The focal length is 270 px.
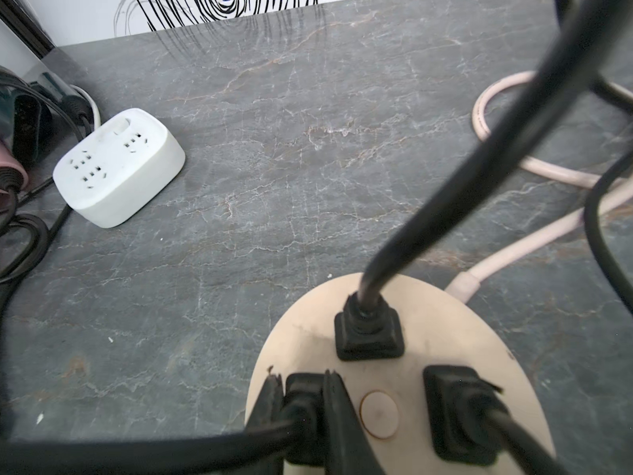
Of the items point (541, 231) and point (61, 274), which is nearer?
point (541, 231)

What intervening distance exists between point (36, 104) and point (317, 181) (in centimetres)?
33.3

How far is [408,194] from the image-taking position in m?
0.180

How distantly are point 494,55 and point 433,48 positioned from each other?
0.051m

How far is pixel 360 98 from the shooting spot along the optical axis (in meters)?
0.237

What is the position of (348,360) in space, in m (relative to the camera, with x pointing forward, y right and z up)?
(0.108, 0.013, -0.046)

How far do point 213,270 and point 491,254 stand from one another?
0.558ft

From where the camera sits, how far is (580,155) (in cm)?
16.9

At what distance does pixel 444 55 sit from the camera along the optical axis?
9.54 inches

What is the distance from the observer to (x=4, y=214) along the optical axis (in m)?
0.261

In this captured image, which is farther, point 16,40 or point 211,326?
point 16,40

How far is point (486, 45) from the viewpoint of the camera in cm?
23.8

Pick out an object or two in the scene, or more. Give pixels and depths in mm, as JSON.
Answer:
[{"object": "round beige socket hub", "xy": [444, 329], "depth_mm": 109}, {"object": "white power strip", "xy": [120, 164], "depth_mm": 209}, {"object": "black plug", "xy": [301, 411], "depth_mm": 78}]

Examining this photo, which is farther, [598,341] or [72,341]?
[72,341]

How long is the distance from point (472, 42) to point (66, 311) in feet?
1.284

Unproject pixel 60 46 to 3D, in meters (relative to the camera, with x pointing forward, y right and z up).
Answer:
(0.524, -0.536, 0.373)

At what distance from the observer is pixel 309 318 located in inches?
4.79

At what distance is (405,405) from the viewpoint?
0.326ft
